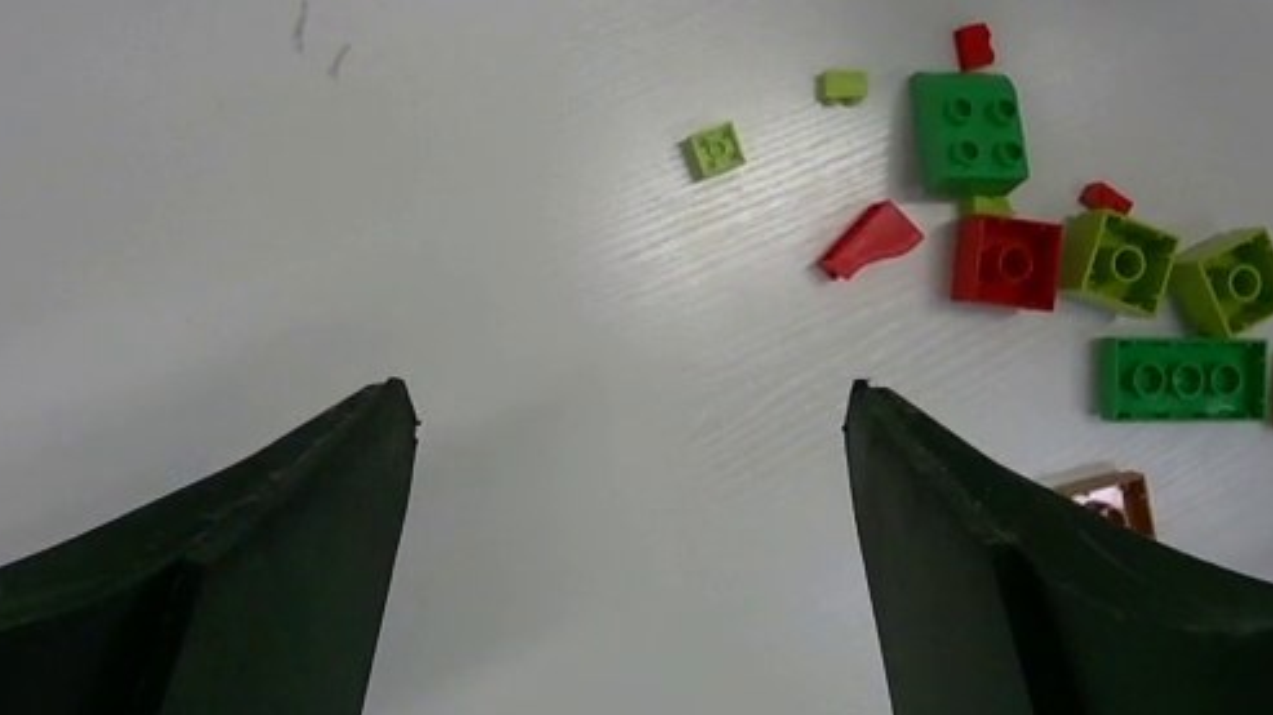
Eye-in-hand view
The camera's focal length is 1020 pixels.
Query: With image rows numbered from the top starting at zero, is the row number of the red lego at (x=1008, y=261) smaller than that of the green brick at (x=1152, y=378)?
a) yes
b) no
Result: a
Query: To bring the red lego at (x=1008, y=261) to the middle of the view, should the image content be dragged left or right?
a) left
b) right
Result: a
